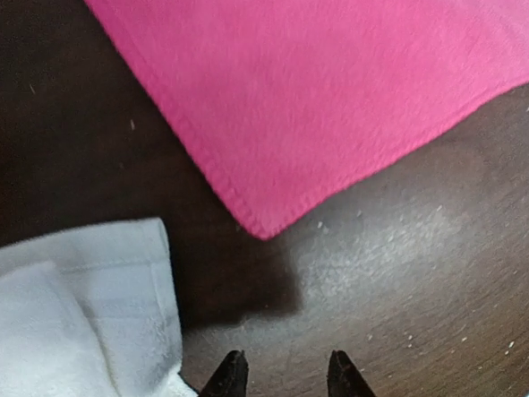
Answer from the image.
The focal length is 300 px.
In the camera's picture, would you move the gripper up or down to point at the pink towel at pixel 294,90? Up.
How deep is the pink towel at pixel 294,90 relative to the fingertips, in the gripper's pointing direction? Roughly 4.0 cm.
